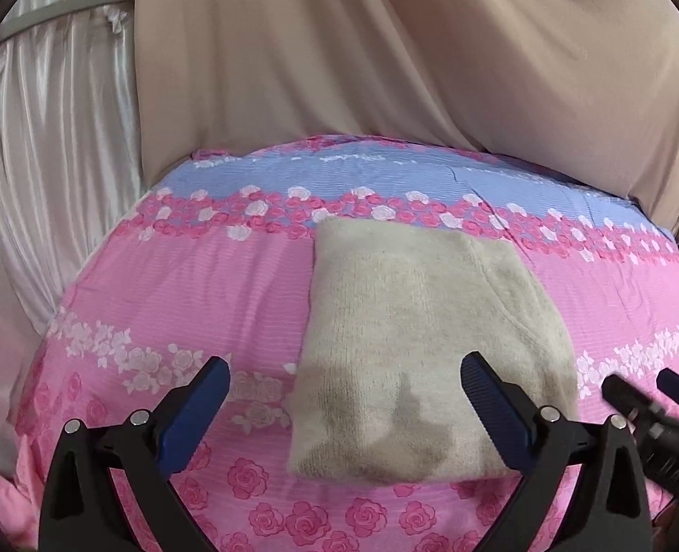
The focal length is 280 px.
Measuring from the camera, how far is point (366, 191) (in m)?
0.453

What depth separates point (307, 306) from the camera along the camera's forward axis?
0.300 m

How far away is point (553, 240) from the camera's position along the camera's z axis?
0.388 m

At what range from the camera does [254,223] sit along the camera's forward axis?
0.391 m

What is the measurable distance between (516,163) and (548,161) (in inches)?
3.56

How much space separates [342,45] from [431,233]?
1.339ft

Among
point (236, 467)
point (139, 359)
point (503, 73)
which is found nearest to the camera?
point (236, 467)

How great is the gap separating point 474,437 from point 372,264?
0.586 ft

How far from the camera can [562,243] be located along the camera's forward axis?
38.3 cm

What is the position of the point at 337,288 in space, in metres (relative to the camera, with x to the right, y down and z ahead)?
(-0.002, 0.011, 0.253)

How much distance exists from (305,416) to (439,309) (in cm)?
14.3

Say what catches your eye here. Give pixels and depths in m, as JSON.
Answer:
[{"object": "pink rose-print bedsheet", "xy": [182, 296], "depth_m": 0.294}, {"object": "cream knitted garment", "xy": [427, 342], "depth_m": 0.215}]

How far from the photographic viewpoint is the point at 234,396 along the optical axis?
0.751 feet

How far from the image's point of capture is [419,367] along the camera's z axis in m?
0.199

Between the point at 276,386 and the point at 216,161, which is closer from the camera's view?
the point at 276,386

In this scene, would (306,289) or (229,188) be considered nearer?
(306,289)

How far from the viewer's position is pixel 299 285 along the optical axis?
0.318 m

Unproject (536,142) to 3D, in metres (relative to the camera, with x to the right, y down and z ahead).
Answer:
(0.447, -0.304, 0.477)
